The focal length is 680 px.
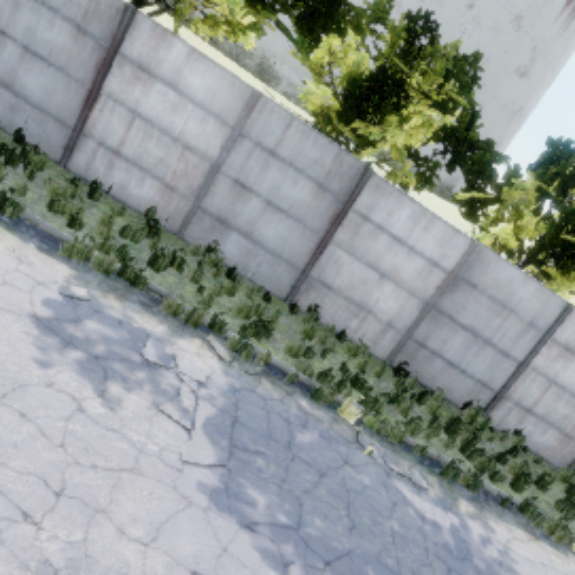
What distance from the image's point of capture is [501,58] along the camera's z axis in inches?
3080

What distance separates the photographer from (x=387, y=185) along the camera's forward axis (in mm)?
15360

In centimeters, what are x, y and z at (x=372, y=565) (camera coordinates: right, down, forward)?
(117, 383, 881)

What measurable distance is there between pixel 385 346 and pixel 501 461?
3939 millimetres

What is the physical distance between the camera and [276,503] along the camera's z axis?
8.96 meters

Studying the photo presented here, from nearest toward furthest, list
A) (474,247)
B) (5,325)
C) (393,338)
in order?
(5,325), (474,247), (393,338)

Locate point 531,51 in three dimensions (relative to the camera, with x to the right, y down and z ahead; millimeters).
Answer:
(28581, -26740, 80415)

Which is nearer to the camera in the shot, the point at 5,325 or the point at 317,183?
the point at 5,325

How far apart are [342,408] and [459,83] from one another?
506 inches

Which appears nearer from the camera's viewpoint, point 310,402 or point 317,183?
point 310,402

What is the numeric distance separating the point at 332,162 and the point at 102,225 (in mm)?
5089

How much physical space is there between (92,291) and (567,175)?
13.4 metres

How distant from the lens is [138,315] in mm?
11800

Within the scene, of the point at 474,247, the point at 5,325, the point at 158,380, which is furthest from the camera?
the point at 474,247

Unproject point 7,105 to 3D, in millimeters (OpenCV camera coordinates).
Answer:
(-5904, -3763, 16025)

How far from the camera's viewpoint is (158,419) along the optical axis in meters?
9.31

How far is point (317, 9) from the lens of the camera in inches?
691

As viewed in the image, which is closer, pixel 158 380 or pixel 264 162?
pixel 158 380

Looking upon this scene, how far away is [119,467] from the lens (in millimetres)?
7993

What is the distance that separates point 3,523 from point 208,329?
261 inches

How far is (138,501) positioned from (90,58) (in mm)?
10852

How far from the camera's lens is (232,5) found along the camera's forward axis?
17004 millimetres

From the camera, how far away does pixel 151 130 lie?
1585cm
